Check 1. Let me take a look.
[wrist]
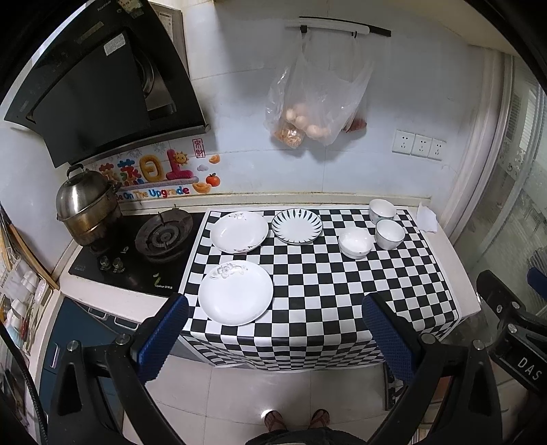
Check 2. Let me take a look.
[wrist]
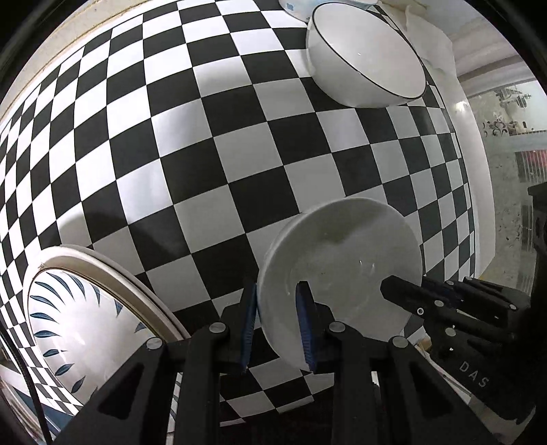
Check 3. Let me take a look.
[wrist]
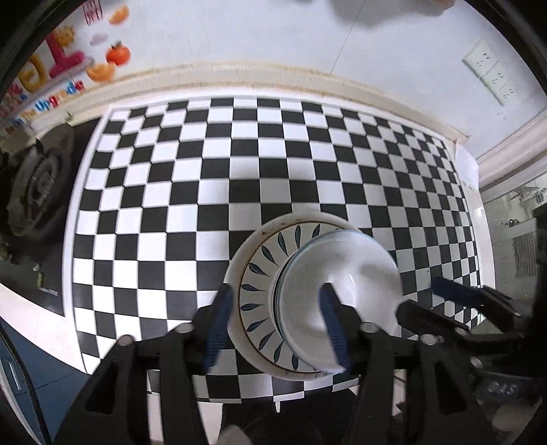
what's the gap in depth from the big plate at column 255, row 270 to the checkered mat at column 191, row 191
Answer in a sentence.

That's about 5.6 centimeters.

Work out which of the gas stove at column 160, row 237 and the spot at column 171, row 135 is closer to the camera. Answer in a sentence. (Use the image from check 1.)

The spot at column 171, row 135 sits closer.

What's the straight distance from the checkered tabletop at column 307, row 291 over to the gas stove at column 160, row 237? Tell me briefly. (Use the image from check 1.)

Approximately 57.1 centimeters.

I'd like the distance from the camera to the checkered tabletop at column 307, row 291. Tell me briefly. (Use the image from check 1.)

About 56.1 centimeters from the camera.

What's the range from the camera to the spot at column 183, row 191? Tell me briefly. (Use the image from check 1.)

86.7 centimeters from the camera.

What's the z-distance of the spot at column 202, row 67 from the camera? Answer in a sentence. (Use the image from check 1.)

The spot at column 202, row 67 sits about 49.0 centimeters away.

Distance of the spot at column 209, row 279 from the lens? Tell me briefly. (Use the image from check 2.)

Somewhere near 15.4 centimeters.

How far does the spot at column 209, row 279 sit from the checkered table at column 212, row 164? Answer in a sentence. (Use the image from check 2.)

They're about 8.7 centimeters apart.

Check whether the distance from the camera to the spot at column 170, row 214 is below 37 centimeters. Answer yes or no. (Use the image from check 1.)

No.

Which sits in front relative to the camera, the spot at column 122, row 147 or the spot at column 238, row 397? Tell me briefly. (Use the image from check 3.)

Going with the spot at column 238, row 397.

